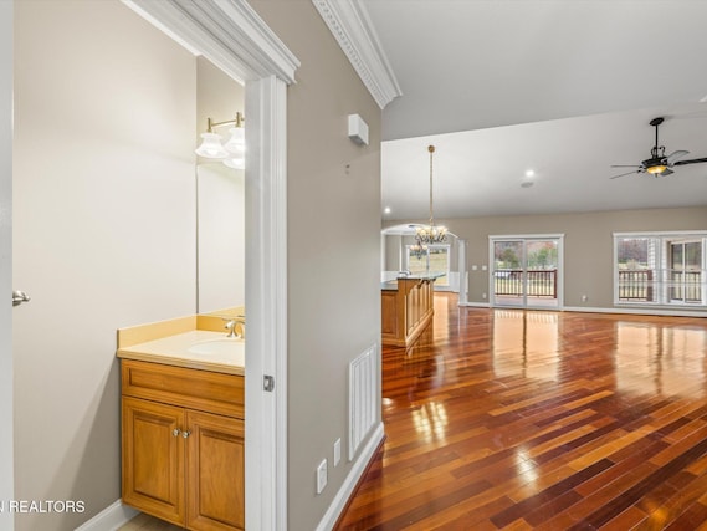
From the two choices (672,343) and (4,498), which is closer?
(4,498)

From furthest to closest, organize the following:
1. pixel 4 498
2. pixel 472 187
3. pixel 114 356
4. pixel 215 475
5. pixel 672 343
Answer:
pixel 472 187, pixel 672 343, pixel 114 356, pixel 215 475, pixel 4 498

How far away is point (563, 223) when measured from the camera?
27.5ft

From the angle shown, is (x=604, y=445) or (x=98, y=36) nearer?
(x=98, y=36)

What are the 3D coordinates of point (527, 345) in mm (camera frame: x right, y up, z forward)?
(2724, -1237, 5092)

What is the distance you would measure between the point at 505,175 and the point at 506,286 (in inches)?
134

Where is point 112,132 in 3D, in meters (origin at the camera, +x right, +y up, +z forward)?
(-1.26, 0.70, 1.83)

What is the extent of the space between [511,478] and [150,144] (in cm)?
295

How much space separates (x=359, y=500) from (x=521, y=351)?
373 centimetres

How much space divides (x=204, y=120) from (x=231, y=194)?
50 centimetres

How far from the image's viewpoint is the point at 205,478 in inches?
62.1

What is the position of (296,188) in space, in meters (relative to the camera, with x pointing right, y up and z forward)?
(-0.23, 0.31, 1.37)

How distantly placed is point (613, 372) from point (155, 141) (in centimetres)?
502

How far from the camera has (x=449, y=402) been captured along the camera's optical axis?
10.2 ft

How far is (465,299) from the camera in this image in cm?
930

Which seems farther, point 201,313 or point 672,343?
point 672,343

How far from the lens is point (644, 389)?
3.29m

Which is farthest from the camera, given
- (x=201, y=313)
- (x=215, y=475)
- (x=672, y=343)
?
(x=672, y=343)

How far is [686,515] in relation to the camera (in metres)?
1.70

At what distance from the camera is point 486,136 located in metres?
5.57

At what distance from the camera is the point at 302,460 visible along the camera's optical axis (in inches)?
56.4

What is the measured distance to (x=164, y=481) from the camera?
66.8 inches

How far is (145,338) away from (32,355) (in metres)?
0.48
